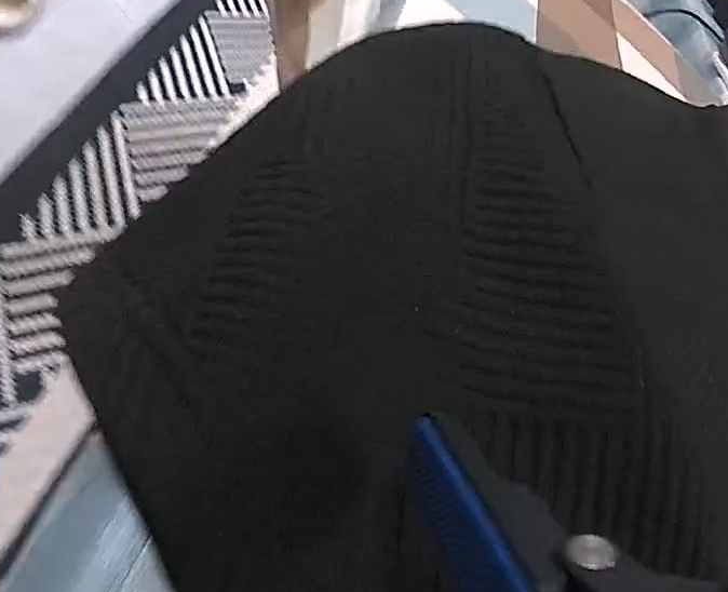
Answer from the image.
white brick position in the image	white brick not found
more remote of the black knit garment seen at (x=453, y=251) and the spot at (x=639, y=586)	the black knit garment seen at (x=453, y=251)
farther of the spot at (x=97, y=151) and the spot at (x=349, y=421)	the spot at (x=97, y=151)
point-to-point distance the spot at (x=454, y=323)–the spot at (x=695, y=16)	1130 millimetres
